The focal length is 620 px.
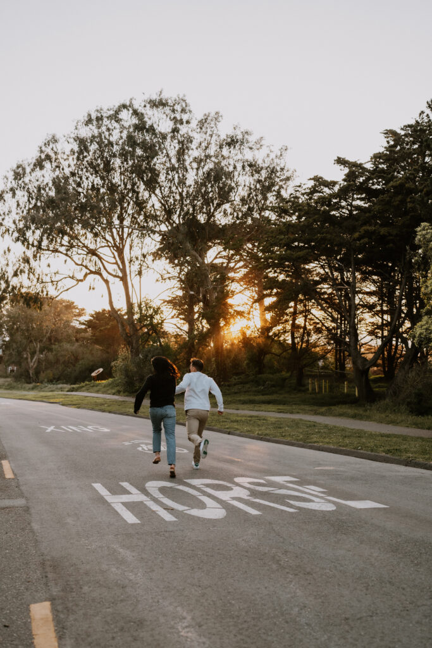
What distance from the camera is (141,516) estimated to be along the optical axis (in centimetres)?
675

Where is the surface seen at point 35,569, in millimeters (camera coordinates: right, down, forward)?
(-1414, 1920, 4875)

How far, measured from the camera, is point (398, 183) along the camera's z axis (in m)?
23.8

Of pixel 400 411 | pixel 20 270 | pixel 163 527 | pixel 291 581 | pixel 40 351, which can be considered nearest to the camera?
pixel 291 581

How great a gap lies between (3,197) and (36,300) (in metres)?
6.94

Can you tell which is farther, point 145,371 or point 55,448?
point 145,371

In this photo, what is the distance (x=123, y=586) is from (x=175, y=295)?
35.2 m

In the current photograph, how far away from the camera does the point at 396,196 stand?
24156mm

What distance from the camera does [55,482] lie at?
29.7ft

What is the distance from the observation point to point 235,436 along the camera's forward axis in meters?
17.2

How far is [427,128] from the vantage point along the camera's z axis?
23.3m

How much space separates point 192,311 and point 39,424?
19.4 meters

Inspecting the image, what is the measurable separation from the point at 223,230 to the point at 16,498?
31.7 meters

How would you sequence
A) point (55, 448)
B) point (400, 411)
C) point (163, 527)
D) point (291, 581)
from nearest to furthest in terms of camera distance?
point (291, 581), point (163, 527), point (55, 448), point (400, 411)

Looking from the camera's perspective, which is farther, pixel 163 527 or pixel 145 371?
pixel 145 371

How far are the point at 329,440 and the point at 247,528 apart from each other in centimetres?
884

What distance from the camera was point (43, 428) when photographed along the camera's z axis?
1936 cm

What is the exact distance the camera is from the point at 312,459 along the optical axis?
39.9 feet

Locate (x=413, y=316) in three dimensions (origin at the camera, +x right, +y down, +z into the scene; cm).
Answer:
(812, -30, 2559)

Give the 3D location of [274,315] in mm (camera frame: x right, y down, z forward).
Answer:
(3188, -463, 33812)

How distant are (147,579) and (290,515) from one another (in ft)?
8.63

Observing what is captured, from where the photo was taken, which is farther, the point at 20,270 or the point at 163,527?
the point at 20,270

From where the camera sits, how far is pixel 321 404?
1198 inches
